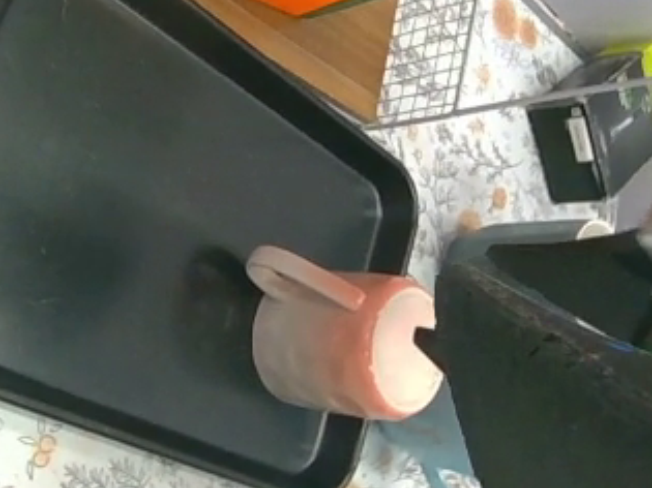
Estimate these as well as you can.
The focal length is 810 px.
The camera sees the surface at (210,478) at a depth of 49 centimetres.
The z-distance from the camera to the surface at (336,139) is 56 centimetres.
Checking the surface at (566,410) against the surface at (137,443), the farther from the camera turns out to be the surface at (137,443).
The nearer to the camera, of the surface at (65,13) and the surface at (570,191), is the surface at (65,13).
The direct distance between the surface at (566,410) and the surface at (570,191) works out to 70 centimetres.
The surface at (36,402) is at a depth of 38 centimetres.
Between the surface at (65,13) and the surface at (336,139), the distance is 21 centimetres.
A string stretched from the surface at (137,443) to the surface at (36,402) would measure 6 centimetres.
